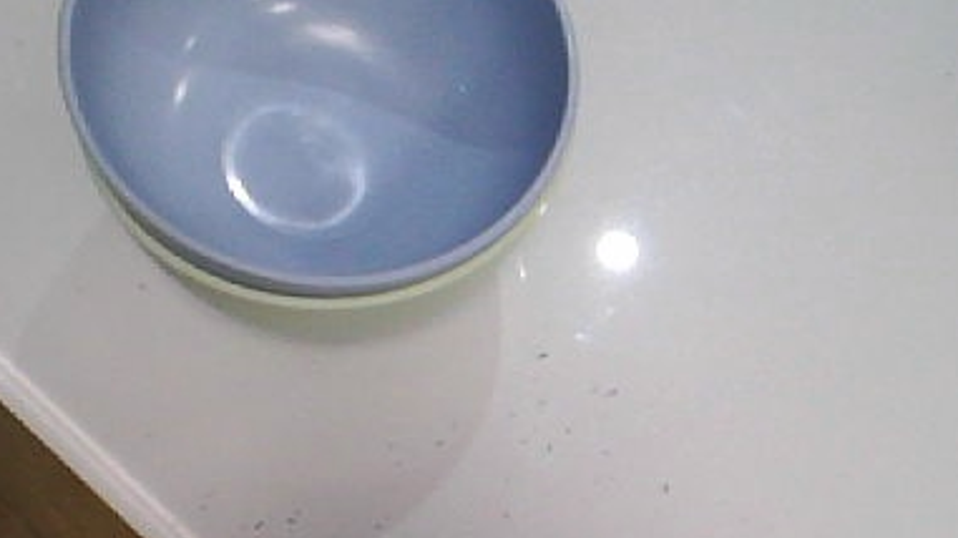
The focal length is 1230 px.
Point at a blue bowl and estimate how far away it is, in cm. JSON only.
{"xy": [318, 54], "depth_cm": 37.8}
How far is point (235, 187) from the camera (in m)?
0.367
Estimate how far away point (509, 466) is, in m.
0.354
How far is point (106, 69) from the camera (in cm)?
33.2
